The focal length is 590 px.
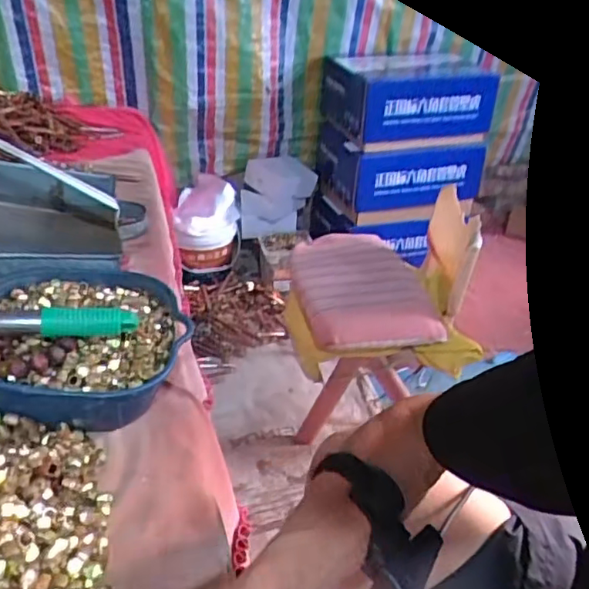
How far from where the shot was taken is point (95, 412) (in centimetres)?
55.7

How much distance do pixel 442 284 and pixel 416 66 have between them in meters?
0.829

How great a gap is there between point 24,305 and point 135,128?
953 millimetres

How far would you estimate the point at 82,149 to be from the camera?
1332mm

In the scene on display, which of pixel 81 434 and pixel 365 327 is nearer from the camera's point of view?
pixel 81 434

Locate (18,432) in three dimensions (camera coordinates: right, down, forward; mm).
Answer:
(-253, 126, 535)

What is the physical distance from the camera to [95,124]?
4.777 feet

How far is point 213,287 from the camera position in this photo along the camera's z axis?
1704mm

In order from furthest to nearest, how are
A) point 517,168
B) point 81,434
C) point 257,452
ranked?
1. point 517,168
2. point 257,452
3. point 81,434

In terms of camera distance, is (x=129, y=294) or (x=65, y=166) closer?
(x=129, y=294)

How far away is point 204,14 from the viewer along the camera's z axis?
1.704 meters

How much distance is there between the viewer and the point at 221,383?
138.1cm

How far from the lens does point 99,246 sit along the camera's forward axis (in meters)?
0.955

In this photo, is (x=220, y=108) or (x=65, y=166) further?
(x=220, y=108)

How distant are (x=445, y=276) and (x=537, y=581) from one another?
2.461 feet

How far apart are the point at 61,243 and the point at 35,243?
39 mm

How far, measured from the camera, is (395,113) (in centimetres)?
160.3

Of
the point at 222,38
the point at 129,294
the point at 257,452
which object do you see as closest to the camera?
the point at 129,294

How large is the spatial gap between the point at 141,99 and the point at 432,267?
42.26 inches

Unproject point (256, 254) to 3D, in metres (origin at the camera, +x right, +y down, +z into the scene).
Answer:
(-0.126, -0.134, 1.939)

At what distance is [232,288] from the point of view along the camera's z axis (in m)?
1.695

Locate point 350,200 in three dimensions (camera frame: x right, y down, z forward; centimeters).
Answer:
(16.0, -26.8, 167.3)

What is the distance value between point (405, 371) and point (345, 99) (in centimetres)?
92.4
